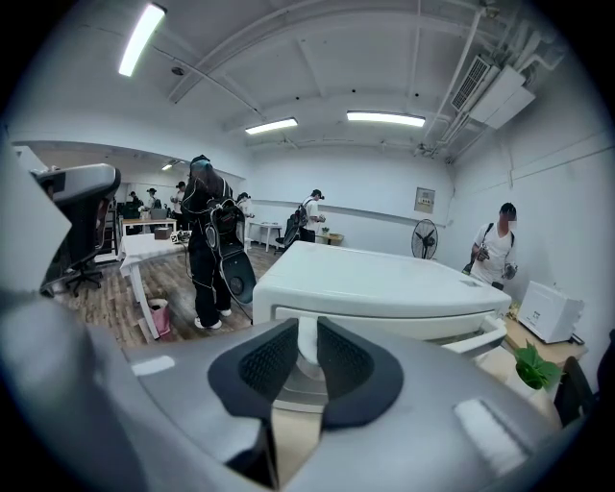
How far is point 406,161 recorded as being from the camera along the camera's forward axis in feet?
9.354

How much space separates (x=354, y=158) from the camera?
3309mm

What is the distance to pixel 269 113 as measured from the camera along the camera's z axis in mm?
2611

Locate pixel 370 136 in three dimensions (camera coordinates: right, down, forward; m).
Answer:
(1.521, -2.612, 2.828)

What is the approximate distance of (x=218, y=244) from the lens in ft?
3.161

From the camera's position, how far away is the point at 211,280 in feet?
3.606

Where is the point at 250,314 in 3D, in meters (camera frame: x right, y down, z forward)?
(-0.644, 0.784, 1.503)

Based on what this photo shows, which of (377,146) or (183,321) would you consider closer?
(183,321)

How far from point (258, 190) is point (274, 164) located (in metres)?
0.990

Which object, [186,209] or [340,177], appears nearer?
[186,209]

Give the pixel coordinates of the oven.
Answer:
(384, 283)

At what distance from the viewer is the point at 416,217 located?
304.1 cm

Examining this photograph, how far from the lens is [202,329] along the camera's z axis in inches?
43.93

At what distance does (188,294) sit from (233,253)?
116.2cm

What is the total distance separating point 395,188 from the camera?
310.5cm

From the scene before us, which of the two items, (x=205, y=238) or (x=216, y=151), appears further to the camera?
(x=216, y=151)

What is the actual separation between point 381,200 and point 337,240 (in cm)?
155.7

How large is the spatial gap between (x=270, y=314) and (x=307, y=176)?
166.89 inches
